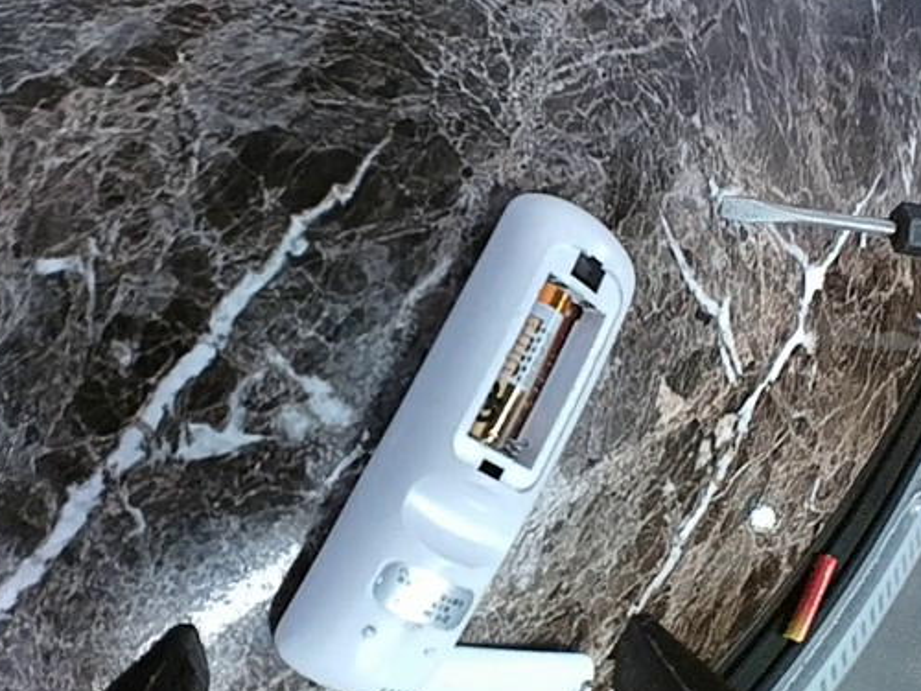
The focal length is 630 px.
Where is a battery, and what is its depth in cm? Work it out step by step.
Pixel: (527, 365)
Opposite edges: (488, 445), (564, 290)
Size in the image = √((564 − 488)² + (445 − 290)²) = 173 px
Real size ≈ 4.3 cm
Depth = focal length × real size / size in the image = 630 × 4.3 / 173 = 15.7 cm
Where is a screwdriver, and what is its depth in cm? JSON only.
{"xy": [912, 231], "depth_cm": 11.6}
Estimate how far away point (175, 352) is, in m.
0.140
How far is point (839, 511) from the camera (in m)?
0.248
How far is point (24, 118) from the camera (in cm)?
12.5
